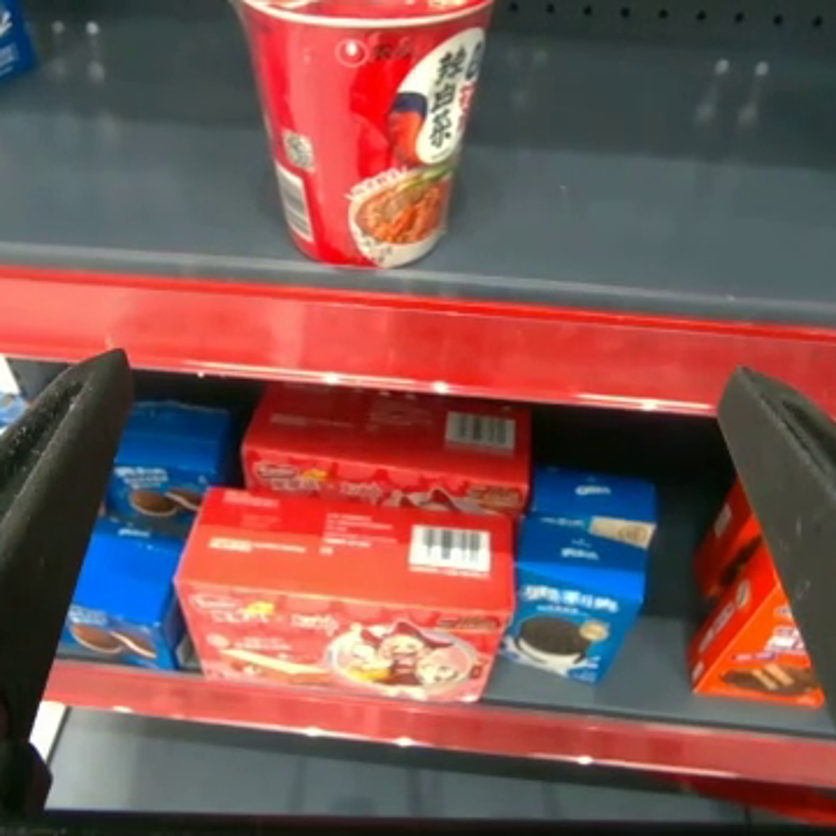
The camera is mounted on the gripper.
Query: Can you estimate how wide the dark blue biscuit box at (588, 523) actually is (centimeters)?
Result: I'd estimate 9.6 centimeters.
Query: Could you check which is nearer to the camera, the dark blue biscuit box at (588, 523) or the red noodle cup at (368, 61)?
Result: Looks like the red noodle cup.
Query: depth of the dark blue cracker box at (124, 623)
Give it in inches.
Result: Depth: 23.6 inches.
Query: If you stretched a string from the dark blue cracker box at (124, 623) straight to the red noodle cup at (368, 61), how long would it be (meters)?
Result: Close to 0.482 meters.
